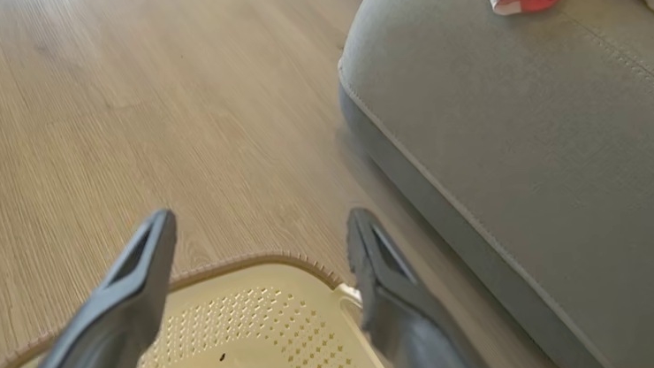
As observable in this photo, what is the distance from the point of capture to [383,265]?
93 millimetres

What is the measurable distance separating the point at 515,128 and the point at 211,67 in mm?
502

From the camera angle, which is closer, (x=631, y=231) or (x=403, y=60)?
(x=631, y=231)

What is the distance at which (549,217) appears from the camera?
18.13 inches

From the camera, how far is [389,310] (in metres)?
0.086

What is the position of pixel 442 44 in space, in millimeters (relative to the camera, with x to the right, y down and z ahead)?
(125, -153, 484)

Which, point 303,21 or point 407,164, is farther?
point 303,21

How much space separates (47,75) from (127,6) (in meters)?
0.237

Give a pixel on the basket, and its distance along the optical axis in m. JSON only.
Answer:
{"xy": [279, 324], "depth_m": 0.433}

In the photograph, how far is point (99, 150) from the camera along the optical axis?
1.827 ft

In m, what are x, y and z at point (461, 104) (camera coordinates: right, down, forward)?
(0.145, -0.087, 0.489)

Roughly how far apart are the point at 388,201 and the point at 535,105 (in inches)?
10.97

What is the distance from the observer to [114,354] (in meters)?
0.068

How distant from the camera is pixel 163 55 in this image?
2.337ft

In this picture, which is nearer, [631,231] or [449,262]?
[631,231]

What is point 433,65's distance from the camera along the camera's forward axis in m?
0.498

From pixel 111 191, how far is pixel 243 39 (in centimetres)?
42.2

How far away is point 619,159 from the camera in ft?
1.324
